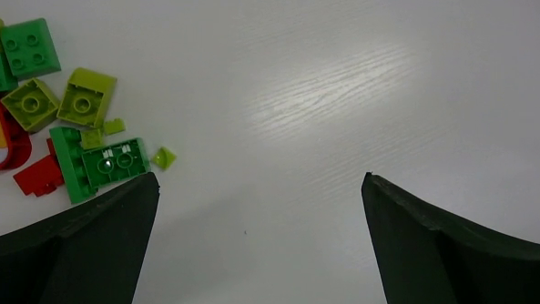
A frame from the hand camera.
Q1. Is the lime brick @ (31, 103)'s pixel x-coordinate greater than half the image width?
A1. no

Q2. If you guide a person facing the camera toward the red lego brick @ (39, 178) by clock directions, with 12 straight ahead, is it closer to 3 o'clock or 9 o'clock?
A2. 3 o'clock

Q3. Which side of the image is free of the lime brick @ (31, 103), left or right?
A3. right

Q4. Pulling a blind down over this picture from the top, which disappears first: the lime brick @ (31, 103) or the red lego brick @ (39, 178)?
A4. the lime brick

